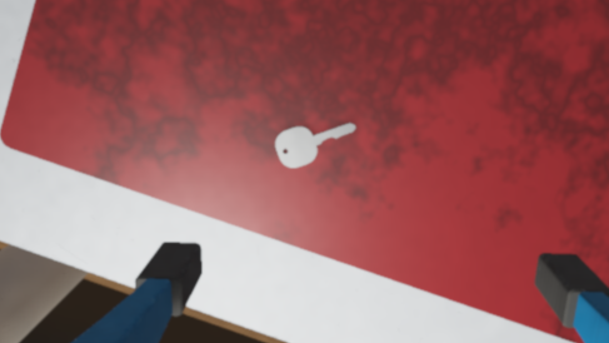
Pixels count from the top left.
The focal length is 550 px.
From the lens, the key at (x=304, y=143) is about 16 inches away.
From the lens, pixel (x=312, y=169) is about 16 inches away.
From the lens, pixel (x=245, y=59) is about 15 inches away.
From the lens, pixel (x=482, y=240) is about 16 inches away.
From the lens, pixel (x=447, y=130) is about 16 inches away.
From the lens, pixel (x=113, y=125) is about 15 inches away.
